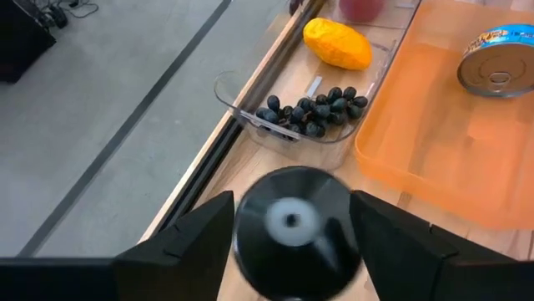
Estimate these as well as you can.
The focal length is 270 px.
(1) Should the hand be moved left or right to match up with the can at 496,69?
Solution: right
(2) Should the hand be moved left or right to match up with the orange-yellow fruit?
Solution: right
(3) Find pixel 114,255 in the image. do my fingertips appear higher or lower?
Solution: higher
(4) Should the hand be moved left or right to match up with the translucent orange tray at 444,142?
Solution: right
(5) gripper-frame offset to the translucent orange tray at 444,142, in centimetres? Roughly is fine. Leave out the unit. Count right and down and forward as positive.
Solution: 21, 5, 23
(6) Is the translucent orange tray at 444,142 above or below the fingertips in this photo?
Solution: above
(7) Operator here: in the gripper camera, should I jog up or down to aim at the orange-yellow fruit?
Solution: up
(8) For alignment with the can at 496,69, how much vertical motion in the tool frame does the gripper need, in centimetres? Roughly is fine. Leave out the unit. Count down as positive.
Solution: -4
